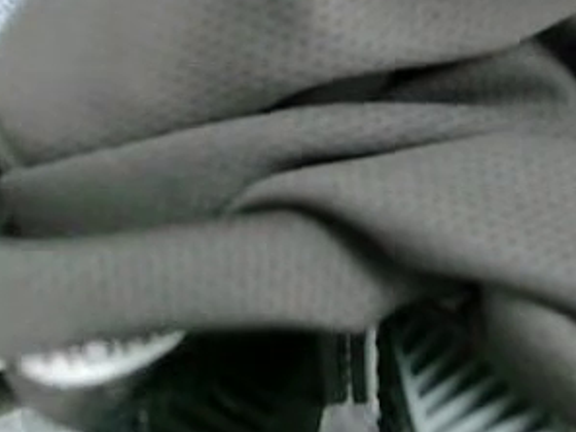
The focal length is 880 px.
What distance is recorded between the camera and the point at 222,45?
107 millimetres

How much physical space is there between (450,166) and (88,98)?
46mm

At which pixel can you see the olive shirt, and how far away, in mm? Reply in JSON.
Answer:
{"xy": [551, 80], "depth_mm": 123}

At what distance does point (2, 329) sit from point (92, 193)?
0.064ft

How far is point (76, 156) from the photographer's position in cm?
11.6

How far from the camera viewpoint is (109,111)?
0.113m

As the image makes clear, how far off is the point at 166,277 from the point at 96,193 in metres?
0.019

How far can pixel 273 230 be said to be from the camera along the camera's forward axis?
4.23 inches

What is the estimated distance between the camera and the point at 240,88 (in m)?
0.110

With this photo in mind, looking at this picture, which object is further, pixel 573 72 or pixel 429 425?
pixel 573 72

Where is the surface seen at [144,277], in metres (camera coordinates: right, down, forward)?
(-0.016, 0.007, 0.104)

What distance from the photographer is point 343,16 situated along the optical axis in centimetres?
10.6

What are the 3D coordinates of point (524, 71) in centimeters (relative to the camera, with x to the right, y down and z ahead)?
(3.3, -2.0, 12.2)

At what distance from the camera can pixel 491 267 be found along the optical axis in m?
0.104

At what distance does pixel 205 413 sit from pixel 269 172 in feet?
0.101

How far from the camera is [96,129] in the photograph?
115 mm
